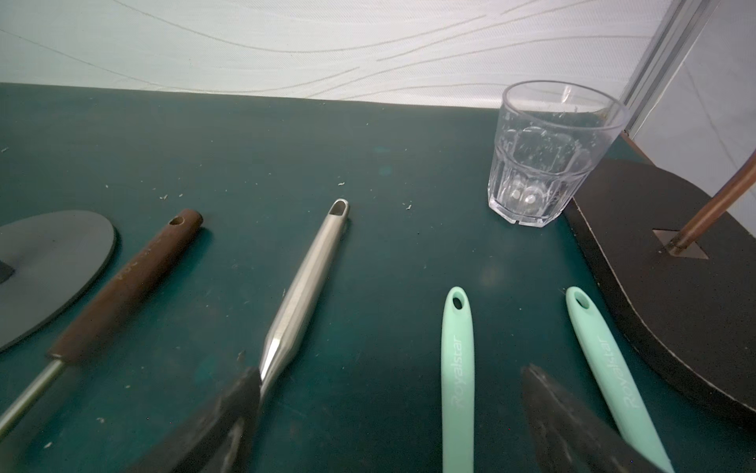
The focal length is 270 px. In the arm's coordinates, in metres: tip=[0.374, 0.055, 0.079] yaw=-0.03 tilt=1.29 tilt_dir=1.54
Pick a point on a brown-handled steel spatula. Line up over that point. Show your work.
Brown-handled steel spatula: pixel (106, 312)
Spot straight below the gripper: (387, 431)
Offset right in the image ≈ -0.182 m
Offset up in the image ≈ 0.054 m
Image right, in the arm's axes = (cos(yaw), sin(yaw)) = (cos(-0.03), sin(-0.03)) = (1.000, -0.030)
Image up, in the arm's axes = (-sin(yaw), cos(yaw)) = (0.030, 1.000)
Move = offset right · image right + offset up · image up = -0.182 · (1.000, -0.030) + 0.054 · (0.030, 1.000) = (-0.180, 0.059) m
Target = tip + move = (0.374, 0.055) + (-0.180, 0.059) = (0.194, 0.114) m
Distance to move = √((-0.180)² + 0.059²) = 0.189 m
Lined up before the move (within 0.02 m)? 0.189 ≥ 0.02, so no
